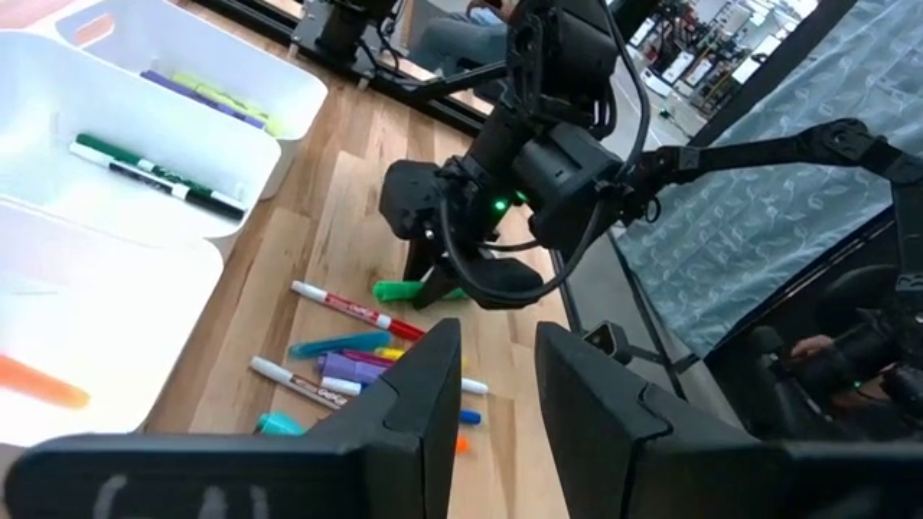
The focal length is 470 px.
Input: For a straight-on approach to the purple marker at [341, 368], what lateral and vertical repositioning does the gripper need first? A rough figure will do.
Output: 4 inches left; 6 inches down
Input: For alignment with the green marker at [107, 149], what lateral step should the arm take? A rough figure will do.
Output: 12 inches left
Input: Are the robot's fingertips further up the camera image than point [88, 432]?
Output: yes
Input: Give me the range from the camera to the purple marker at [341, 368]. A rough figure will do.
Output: 14 inches
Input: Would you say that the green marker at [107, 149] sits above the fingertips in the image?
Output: yes
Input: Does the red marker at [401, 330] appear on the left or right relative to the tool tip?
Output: left
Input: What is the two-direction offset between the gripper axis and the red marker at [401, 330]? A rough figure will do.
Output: 3 inches left; 6 inches down
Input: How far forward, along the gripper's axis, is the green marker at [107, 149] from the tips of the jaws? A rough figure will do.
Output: 11 inches
